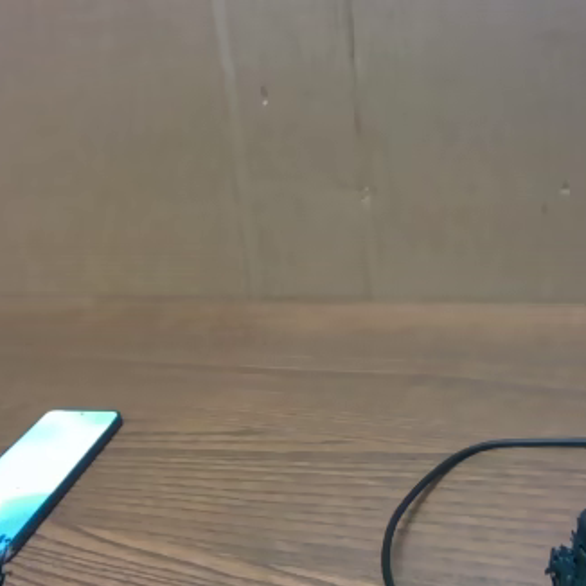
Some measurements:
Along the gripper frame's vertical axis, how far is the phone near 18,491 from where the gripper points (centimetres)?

down 20.9

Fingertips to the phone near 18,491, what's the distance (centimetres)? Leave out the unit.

37.9

